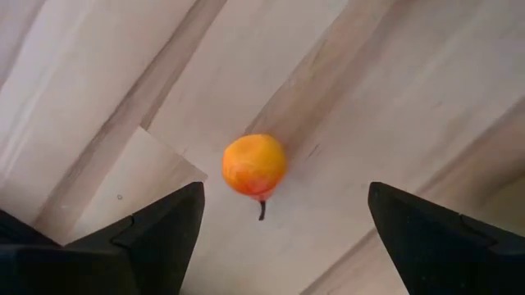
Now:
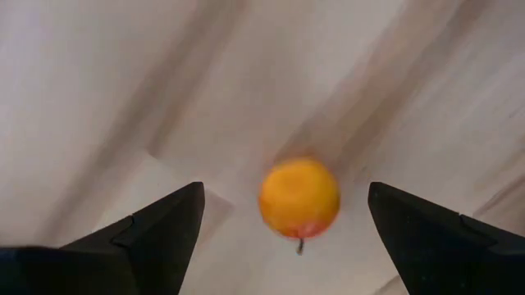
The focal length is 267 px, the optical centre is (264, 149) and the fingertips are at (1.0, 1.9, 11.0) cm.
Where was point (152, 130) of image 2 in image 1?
[147, 108]
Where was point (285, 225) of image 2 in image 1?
[242, 185]
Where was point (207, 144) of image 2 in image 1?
[189, 121]
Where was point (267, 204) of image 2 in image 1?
[227, 166]
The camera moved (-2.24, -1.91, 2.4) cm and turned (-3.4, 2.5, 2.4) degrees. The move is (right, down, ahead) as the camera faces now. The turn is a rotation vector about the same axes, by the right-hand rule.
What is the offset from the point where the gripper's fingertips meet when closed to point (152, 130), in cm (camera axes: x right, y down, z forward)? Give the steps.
In image 1: (147, 108)
Lens distortion: small
Corrected for the turn = (147, 108) rotated by (3.4, -2.5, -2.4) degrees = (129, 96)
Disparity in y = 96 - 130 = -34 px
Pixels from centre = 96 - 149 = -53 px
Depth = (focal length * move down - pixels from centre * move ahead) / disparity = (267 * (-1.91) - (-53) * 2.4) / (-34) = (-509.97 - (-127.2)) / (-34) = -382.77 / (-34) = 11.3 cm
Right of the camera = (x - centre x) * depth / focal length = (152 - 264) * 11.3 / 267 = -4.7 cm
Down from the camera = (y - centre y) * depth / focal length = (130 - 149) * 11.3 / 267 = -0.8 cm
Offset = (right, down, depth) - fingertips = (-4.7, -0.8, 11.3) - (1.0, 1.9, 11.0) = (-5.7, -2.7, 0.3) cm
Between the fingers? no
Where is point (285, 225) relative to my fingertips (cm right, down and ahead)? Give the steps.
In image 1: (242, 185)
Lens distortion: small
Corrected for the turn = (242, 185) rotated by (3.4, -2.5, -2.4) degrees = (232, 170)
Disparity in y = 170 - 225 = -55 px
Pixels from centre = 170 - 149 = 21 px
Depth = (focal length * move down - pixels from centre * move ahead) / disparity = (267 * (-1.91) - 21 * 2.4) / (-55) = (-509.97 - 50.4) / (-55) = -560.37 / (-55) = 10.2 cm
Right of the camera = (x - centre x) * depth / focal length = (285 - 264) * 10.2 / 267 = 0.8 cm
Down from the camera = (y - centre y) * depth / focal length = (225 - 149) * 10.2 / 267 = 2.9 cm
Offset = (right, down, depth) - fingertips = (0.8, 2.9, 10.2) - (1.0, 1.9, 11.0) = (-0.2, 1.0, -0.8) cm
Between the fingers? yes
